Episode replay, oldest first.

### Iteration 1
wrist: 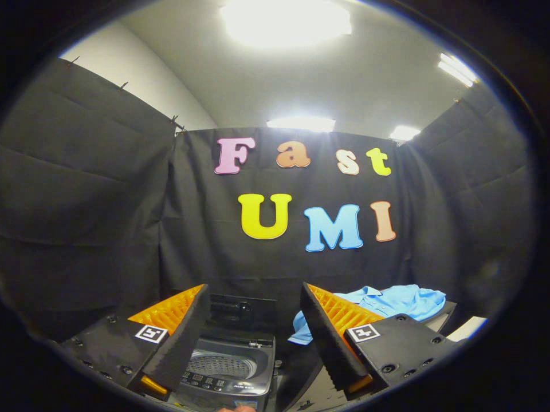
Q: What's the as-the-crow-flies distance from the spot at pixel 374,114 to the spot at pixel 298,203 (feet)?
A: 8.4 feet

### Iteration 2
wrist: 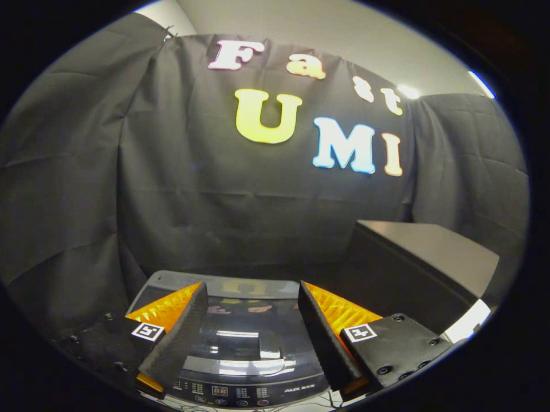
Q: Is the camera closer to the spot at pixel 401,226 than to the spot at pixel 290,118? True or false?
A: true
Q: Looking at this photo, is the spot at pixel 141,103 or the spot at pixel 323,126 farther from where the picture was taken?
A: the spot at pixel 323,126
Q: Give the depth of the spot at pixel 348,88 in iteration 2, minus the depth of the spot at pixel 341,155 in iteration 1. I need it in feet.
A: -1.5 feet
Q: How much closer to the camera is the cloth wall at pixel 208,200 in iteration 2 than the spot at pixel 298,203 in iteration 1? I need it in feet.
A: 1.3 feet
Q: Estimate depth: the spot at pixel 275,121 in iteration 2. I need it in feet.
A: 2.6 feet
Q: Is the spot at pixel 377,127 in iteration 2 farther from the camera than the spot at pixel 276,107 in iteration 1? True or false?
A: false
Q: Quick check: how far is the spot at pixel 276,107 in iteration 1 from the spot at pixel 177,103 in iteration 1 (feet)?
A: 4.8 feet
